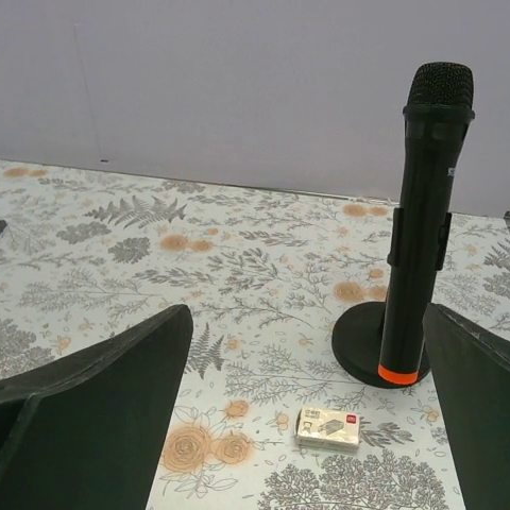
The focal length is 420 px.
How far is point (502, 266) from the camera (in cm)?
59.5
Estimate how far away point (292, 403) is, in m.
0.41
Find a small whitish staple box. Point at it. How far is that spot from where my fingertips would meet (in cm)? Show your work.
Where the fingertips would meet: pixel (306, 313), depth ~ 14.9 cm
Small whitish staple box: pixel (329, 429), depth ~ 36.9 cm
Ahead = object depth - fingertip depth = 36.9 - 14.9 = 22.0 cm
Right of the fingertips ~ 1.8 cm
Down from the fingertips ~ 13.1 cm
Distance = sqrt(ahead**2 + right**2 + down**2) = sqrt(22.0**2 + 1.8**2 + 13.1**2) = 25.7 cm
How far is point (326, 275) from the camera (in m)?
0.56
